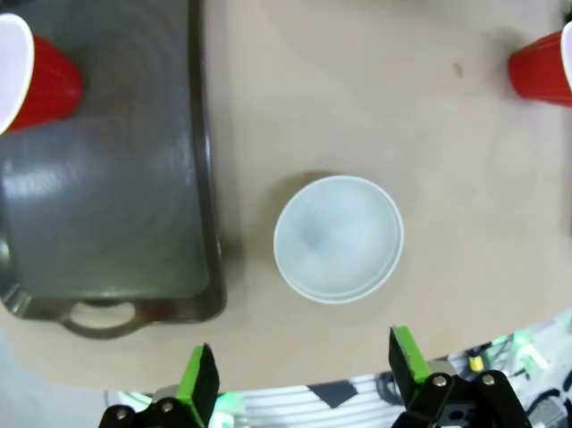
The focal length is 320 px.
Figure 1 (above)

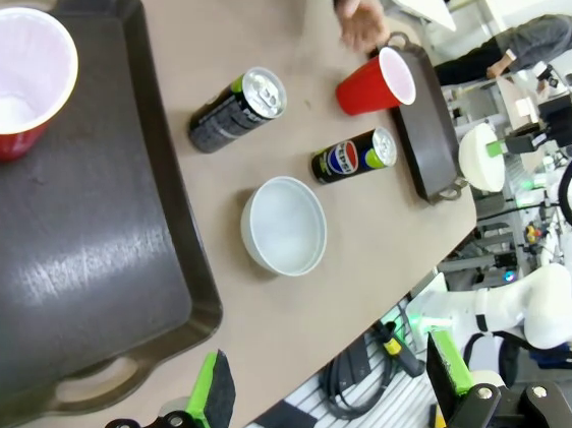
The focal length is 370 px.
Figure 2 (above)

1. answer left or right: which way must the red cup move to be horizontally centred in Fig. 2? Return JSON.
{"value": "left"}
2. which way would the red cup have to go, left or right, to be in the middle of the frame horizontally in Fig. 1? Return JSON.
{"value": "right"}
